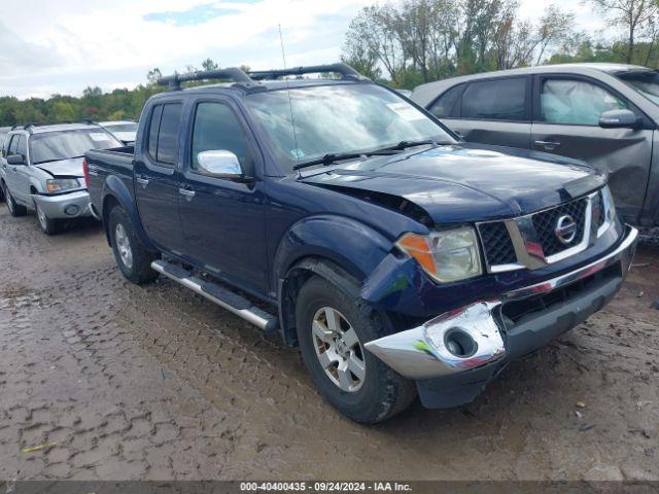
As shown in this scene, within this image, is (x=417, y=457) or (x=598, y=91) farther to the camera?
(x=598, y=91)

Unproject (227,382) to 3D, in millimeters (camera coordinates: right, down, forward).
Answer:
(-687, 908, 3744)

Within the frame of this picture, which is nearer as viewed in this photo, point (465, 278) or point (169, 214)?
point (465, 278)

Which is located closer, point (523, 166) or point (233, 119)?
point (523, 166)

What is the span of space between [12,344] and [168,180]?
6.47ft

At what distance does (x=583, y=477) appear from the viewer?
2.57 metres

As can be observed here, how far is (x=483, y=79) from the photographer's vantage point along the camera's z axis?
642 centimetres

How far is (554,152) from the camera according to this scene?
5.57 m

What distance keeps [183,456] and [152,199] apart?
255 centimetres

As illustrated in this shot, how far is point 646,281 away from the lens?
15.7 feet

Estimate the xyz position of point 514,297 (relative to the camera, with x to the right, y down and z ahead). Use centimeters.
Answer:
(88, 24, 267)

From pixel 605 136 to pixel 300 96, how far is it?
305 centimetres

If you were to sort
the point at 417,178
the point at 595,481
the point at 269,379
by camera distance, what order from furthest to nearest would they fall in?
the point at 269,379, the point at 417,178, the point at 595,481

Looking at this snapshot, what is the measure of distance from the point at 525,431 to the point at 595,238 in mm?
1119

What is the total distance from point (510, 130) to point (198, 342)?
12.8ft

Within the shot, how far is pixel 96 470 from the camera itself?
116 inches

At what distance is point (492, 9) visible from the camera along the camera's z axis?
38688 mm

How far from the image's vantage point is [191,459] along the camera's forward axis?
297 centimetres

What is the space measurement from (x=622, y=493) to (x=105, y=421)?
2.82 meters

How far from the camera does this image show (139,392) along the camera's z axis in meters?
3.71

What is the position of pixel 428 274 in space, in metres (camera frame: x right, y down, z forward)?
(0.46, 0.13, 2.56)

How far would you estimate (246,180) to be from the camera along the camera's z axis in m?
3.57

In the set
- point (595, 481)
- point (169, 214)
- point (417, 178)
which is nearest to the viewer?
point (595, 481)
